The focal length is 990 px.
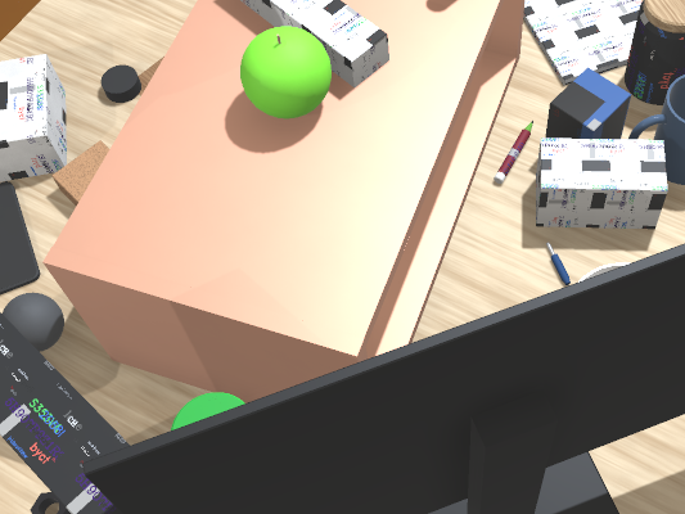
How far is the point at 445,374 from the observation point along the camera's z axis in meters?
0.618

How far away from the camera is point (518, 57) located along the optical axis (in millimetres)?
1210

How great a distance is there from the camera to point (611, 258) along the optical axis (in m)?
1.064

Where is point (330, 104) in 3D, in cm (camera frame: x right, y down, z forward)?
(-1.1, -14.3, 94.7)

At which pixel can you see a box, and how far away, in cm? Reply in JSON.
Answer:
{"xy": [600, 183], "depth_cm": 102.6}

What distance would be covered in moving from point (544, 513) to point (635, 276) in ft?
1.303

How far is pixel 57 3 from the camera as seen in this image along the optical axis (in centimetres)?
134.1

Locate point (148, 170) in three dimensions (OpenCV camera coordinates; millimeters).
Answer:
(-178, -79, 927)

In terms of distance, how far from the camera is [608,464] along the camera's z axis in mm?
947

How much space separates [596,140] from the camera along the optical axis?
1054 millimetres

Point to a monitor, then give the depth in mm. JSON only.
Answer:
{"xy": [489, 423], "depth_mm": 688}

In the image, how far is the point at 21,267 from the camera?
44.13 inches

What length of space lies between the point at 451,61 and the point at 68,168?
0.471 metres

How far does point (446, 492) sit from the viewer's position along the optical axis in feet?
2.707

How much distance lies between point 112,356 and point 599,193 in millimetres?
537
